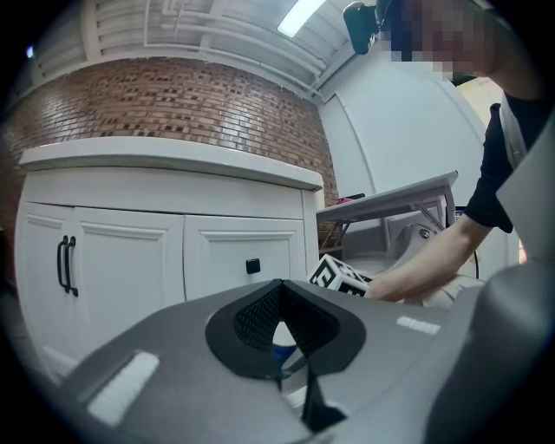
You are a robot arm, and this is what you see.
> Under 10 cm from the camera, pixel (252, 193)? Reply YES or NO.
NO.
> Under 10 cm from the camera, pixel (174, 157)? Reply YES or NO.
NO.
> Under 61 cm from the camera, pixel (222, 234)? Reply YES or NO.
YES.
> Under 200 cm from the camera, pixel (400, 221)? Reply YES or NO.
YES.
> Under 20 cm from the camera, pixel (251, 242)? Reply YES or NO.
NO.
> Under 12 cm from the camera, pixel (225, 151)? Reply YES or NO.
NO.
